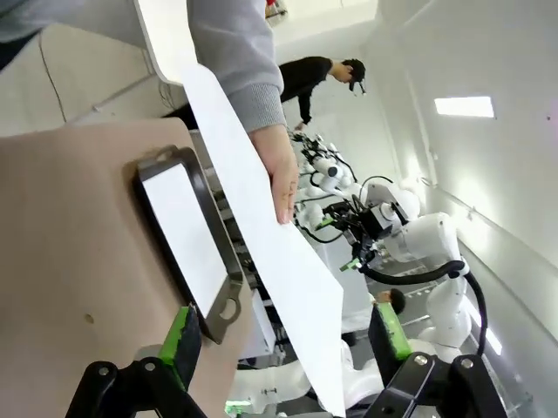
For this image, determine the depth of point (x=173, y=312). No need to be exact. 52 centimeters
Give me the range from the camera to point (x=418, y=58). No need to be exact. 307 centimeters
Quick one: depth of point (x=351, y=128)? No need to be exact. 504 centimeters
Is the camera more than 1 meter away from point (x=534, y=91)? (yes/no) yes
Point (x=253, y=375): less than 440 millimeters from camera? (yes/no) no
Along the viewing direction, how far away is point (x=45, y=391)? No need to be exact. 22 centimeters
